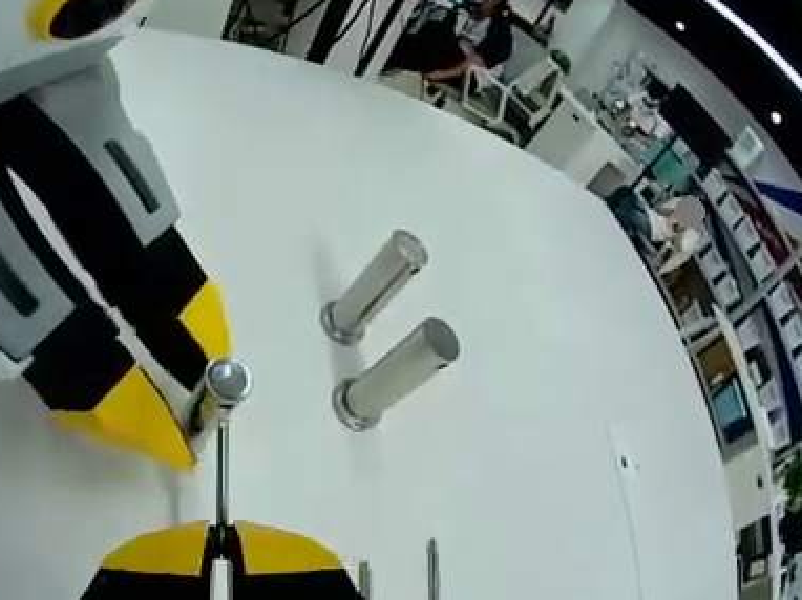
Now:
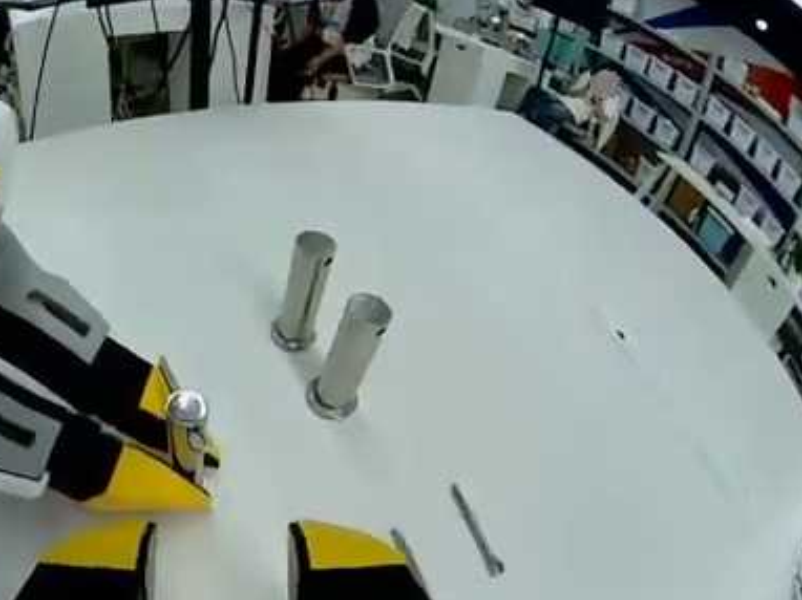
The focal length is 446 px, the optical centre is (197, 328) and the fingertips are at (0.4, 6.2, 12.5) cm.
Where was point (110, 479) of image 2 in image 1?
[100, 399]
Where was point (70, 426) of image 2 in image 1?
[83, 314]
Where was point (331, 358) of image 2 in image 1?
[377, 369]
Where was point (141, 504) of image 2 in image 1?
[118, 440]
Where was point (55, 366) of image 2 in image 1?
[100, 235]
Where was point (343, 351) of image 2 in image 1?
[391, 367]
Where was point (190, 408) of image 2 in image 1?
[231, 380]
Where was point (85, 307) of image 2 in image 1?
[161, 183]
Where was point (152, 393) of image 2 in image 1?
[197, 309]
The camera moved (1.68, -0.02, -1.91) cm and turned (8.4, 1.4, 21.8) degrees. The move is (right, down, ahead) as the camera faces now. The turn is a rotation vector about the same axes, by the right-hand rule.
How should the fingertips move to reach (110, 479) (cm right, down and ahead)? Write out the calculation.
Same point in image 1: (100, 399)
Lens distortion: too large to triangulate
Depth by eye: about 14.0 cm
Right of the camera: about -2.9 cm
Down from the camera: about 5.0 cm
Offset = (right, down, depth) - fingertips = (-2.9, 5.0, 14.0) - (0.4, 6.2, 12.5) = (-3.3, -1.2, 1.5) cm
Between the fingers? maybe
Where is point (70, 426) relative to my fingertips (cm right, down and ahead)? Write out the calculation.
Same point in image 1: (83, 314)
Lens distortion: too large to triangulate
Depth by eye: about 14.0 cm
Right of the camera: about -4.2 cm
Down from the camera: about 3.2 cm
Offset = (right, down, depth) - fingertips = (-4.2, 3.2, 14.0) - (0.4, 6.2, 12.5) = (-4.6, -3.0, 1.5) cm
Between the fingers? no
